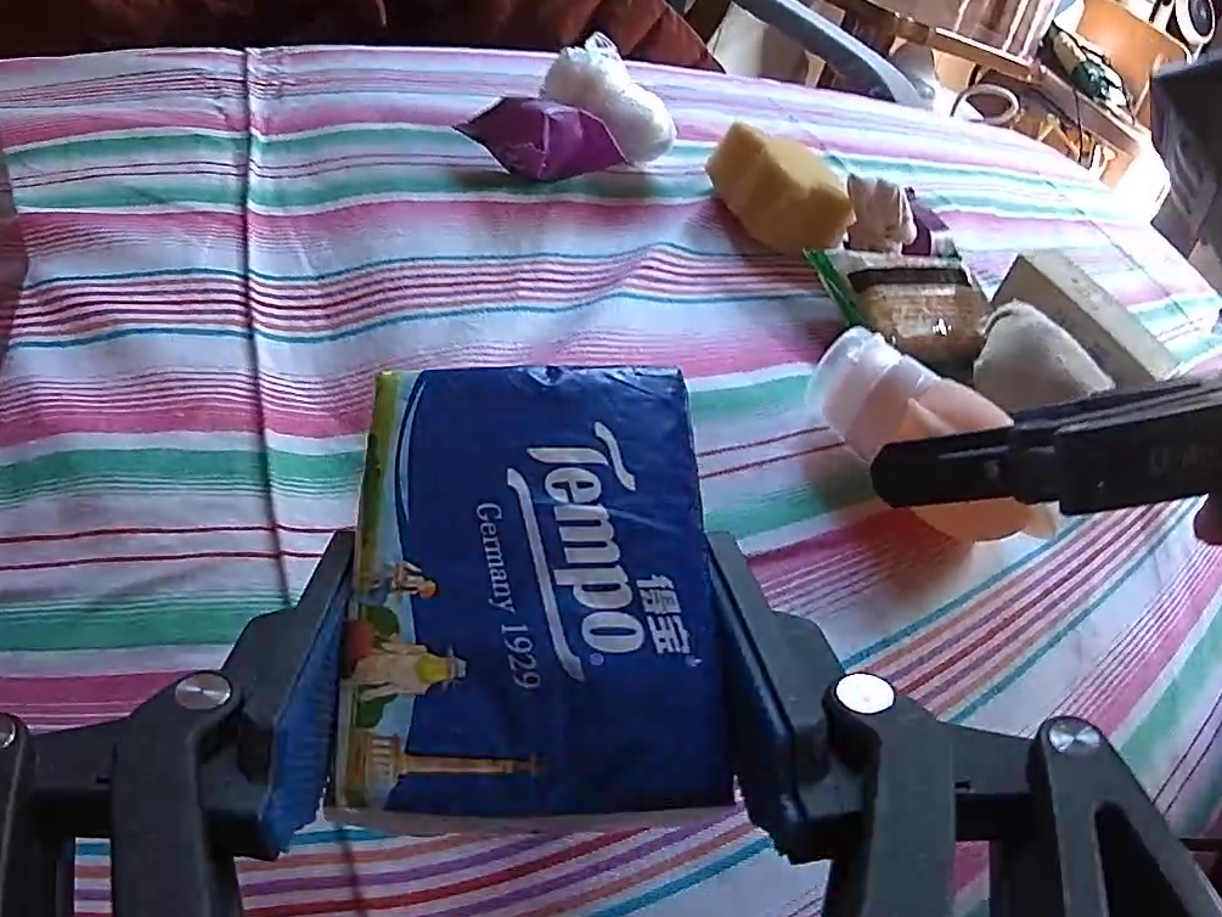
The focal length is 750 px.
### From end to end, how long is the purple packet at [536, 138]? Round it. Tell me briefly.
Roughly 7 centimeters.

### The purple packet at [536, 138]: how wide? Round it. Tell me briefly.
It's about 3 centimeters across.

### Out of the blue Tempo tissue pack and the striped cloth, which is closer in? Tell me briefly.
That's the blue Tempo tissue pack.

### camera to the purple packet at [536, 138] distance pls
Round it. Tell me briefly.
About 30 centimeters.

